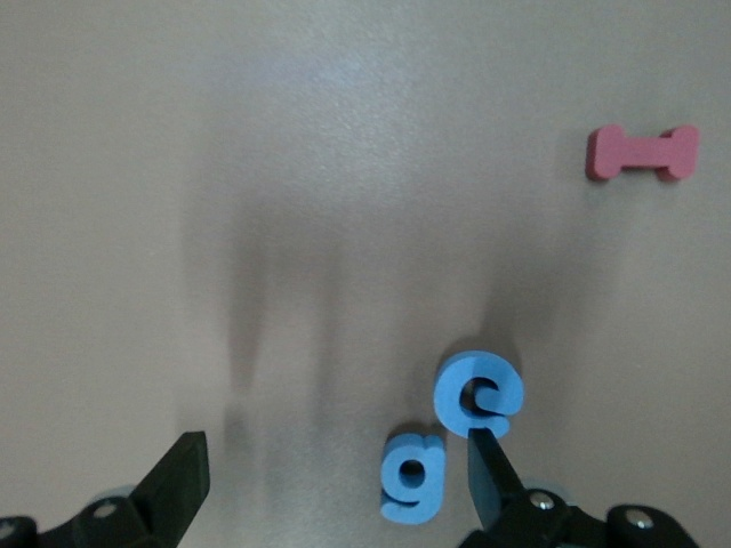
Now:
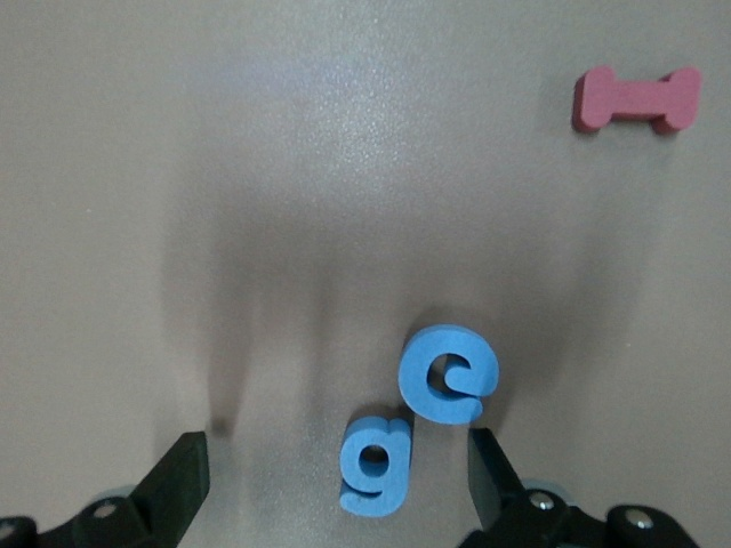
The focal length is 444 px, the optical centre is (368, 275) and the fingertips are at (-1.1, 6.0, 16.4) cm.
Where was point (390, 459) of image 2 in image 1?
[426, 472]
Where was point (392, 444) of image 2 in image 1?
[428, 459]
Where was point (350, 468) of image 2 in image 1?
[390, 481]
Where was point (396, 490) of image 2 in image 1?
[432, 500]
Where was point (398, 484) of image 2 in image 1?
[433, 494]
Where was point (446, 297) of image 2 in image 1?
[473, 326]
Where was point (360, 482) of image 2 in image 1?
[399, 493]
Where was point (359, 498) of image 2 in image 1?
[399, 507]
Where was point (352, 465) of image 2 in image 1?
[392, 477]
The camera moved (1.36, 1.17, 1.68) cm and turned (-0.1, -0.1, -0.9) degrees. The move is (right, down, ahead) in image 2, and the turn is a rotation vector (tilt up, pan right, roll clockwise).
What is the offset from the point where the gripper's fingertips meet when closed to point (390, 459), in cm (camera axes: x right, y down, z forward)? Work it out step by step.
Match in image 1: (426, 472)
Lens distortion: small
With the camera's turn undone = (426, 472) rotated by (0.1, 0.1, 0.9) degrees = (424, 472)
Disparity in x = 424 − 390 = 34 px
Pixels from centre = 424 − 368 = 56 px
Depth = (focal length × move right − pixels from centre × move ahead) / disparity = (444 × 1.36 − 56 × 1.68) / 34 = (603.84 − 94.08) / 34 = 509.76 / 34 = 15.0 cm
Right of the camera = (x − centre x) × depth / focal length = (390 − 368) × 15.0 / 444 = 0.7 cm
Down from the camera = (y − centre y) × depth / focal length = (459 − 275) × 15.0 / 444 = 6.2 cm
From the fingertips = (right, down, depth) − fingertips = (0.7, 6.2, 15.0) − (-1.1, 6.0, 16.4) = (1.8, 0.2, -1.4) cm
Between the fingers? yes
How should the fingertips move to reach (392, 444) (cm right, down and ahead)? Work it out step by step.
Match in image 1: (428, 459)
Lens distortion: small
With the camera's turn undone = (428, 459) rotated by (0.1, 0.1, 0.9) degrees = (426, 459)
Disparity in x = 426 − 392 = 34 px
Pixels from centre = 426 − 368 = 58 px
Depth = (focal length × move right − pixels from centre × move ahead) / disparity = (444 × 1.36 − 58 × 1.68) / 34 = (603.84 − 97.44) / 34 = 506.4 / 34 = 14.9 cm
Right of the camera = (x − centre x) × depth / focal length = (392 − 368) × 14.9 / 444 = 0.8 cm
Down from the camera = (y − centre y) × depth / focal length = (444 − 275) × 14.9 / 444 = 5.7 cm
From the fingertips = (right, down, depth) − fingertips = (0.8, 5.7, 14.9) − (-1.1, 6.0, 16.4) = (1.9, -0.3, -1.5) cm
Between the fingers? yes
